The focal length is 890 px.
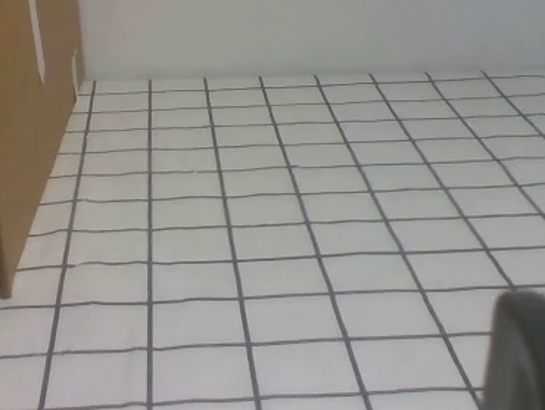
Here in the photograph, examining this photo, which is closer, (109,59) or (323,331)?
(323,331)

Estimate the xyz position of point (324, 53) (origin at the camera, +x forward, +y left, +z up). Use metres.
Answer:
(0.782, -0.046, 0.133)

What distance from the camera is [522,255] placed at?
1.689ft

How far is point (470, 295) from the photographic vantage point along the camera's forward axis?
0.477 meters

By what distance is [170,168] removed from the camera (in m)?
0.612

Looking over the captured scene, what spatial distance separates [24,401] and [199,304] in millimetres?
107

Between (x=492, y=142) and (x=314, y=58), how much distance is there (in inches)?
7.59

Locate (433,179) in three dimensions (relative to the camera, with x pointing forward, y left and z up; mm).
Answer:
(603, -107, 17)

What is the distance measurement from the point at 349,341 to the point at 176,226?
0.148m

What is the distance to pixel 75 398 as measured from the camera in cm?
39.6

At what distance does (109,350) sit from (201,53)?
39.9 centimetres

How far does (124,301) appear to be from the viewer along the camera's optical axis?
464 mm

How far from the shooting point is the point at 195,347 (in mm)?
430

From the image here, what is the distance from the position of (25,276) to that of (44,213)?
75 mm

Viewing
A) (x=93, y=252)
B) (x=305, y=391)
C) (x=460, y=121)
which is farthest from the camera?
(x=460, y=121)

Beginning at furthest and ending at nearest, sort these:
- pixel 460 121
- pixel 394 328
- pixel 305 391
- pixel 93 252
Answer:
pixel 460 121 → pixel 93 252 → pixel 394 328 → pixel 305 391

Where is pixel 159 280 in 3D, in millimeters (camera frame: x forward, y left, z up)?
(483, 61, -42)

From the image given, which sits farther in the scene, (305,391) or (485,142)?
(485,142)

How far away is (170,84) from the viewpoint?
765mm

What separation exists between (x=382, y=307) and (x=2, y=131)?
215 millimetres

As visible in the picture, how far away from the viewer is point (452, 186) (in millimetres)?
594

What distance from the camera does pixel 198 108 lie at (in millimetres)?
716

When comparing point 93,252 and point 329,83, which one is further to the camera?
point 329,83
